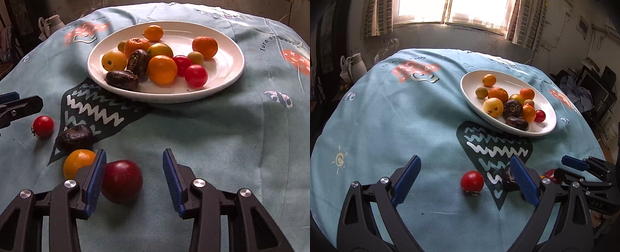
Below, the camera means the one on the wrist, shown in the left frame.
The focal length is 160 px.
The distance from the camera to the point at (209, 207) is 6.2 cm.
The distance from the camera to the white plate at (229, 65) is 21.8 cm.
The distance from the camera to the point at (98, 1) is 82.6 cm.
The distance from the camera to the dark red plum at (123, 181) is 11.8 cm.
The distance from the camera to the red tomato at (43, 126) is 17.1 cm.
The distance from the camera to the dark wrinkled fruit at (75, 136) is 14.7 cm.
